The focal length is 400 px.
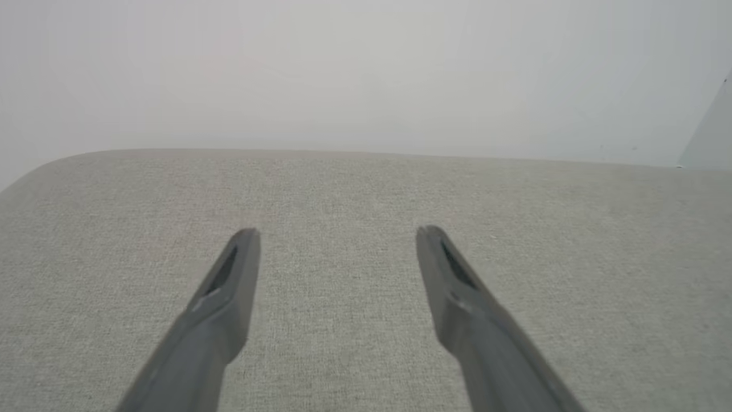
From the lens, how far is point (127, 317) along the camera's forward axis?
9.55 inches

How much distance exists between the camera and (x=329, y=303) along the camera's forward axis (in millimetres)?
262

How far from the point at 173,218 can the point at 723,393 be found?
0.396m

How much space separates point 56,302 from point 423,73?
514 millimetres

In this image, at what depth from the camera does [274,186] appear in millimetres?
376

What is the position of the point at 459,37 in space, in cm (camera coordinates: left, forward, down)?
(-13.2, 55.7, -24.3)

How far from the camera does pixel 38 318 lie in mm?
238

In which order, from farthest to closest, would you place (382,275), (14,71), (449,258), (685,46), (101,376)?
(685,46) → (14,71) → (382,275) → (101,376) → (449,258)

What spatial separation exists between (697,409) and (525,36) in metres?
0.499

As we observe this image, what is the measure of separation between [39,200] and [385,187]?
1.071 ft

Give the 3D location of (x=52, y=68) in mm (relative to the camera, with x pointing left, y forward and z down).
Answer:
(432, 493, -188)

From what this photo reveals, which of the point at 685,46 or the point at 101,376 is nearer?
the point at 101,376

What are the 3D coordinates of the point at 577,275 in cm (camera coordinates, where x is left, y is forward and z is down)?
(-15.5, 30.4, 5.1)

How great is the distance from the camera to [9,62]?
477 mm

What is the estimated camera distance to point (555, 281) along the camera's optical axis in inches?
11.70

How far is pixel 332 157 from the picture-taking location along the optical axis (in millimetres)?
443

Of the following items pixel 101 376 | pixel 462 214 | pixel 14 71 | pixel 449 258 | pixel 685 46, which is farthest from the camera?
pixel 685 46

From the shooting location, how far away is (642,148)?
738 mm

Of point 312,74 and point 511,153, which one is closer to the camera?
point 312,74

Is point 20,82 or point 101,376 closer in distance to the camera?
point 101,376

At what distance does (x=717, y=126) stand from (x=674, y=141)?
7.5cm

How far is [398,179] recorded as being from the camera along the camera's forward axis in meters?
0.404
